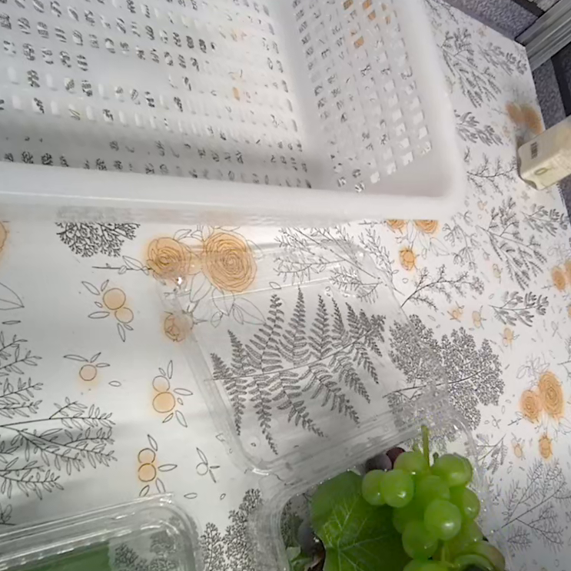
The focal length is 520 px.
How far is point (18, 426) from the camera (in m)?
0.249
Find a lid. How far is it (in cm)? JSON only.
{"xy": [286, 312], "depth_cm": 35.9}
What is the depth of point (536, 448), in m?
0.488
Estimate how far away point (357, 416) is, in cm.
37.3
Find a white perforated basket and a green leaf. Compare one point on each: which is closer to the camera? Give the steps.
White perforated basket: pixel (158, 40), depth: about 34.6 cm
Green leaf: pixel (353, 526), depth: about 27.8 cm
Compare the depths: 27.8 < 34.6
Answer: green leaf
